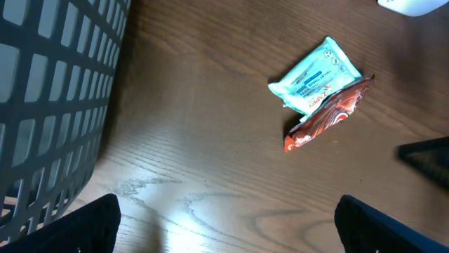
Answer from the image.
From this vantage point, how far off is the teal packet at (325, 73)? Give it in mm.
338
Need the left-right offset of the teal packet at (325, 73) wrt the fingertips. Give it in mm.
right 148
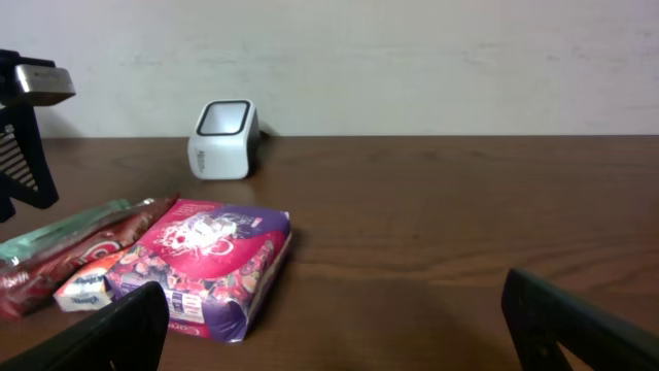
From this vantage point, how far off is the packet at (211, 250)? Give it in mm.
274
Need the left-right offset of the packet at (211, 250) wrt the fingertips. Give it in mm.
left 96
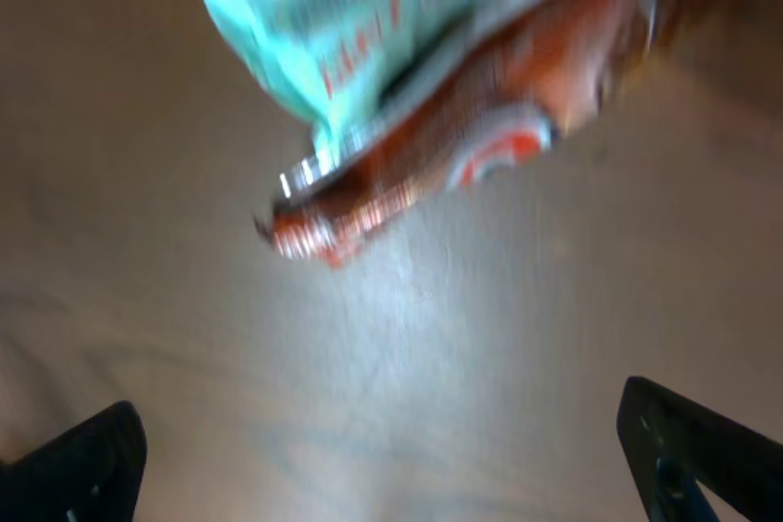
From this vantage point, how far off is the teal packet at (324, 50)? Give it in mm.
133
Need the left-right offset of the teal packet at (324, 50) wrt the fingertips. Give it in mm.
left 13
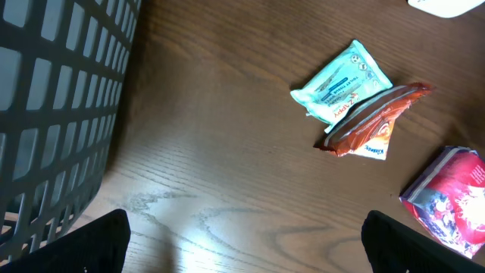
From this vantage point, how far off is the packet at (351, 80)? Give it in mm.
338
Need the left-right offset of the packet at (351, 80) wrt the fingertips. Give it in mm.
right 148
